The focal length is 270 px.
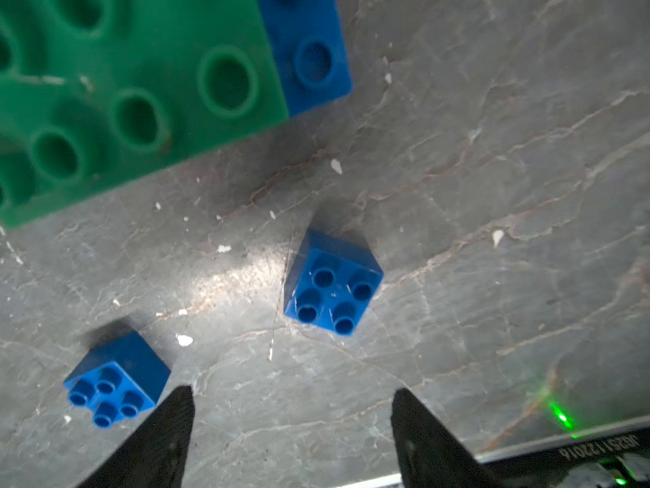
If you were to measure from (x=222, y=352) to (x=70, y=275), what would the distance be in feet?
0.26

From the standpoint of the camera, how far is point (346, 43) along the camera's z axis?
0.10 m

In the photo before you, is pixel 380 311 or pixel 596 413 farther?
pixel 596 413

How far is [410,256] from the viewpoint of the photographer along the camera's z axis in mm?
131

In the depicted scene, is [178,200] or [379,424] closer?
[178,200]

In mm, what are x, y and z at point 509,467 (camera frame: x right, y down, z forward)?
(124, 142, 200)

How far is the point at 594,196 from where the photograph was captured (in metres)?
0.13

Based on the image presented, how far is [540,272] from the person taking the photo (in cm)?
14.2

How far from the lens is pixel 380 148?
110mm

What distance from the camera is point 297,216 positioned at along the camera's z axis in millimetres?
117

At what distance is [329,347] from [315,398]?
3.7 cm

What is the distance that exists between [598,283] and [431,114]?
119 mm

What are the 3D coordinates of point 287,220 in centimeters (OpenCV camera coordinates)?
(-1.7, -1.0, 11.7)

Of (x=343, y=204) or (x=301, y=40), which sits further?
(x=343, y=204)

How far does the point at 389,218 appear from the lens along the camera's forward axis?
0.12m

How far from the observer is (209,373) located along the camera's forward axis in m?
0.15

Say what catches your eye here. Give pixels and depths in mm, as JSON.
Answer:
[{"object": "green brick", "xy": [102, 96], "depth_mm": 44}]

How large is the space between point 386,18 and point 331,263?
0.263ft
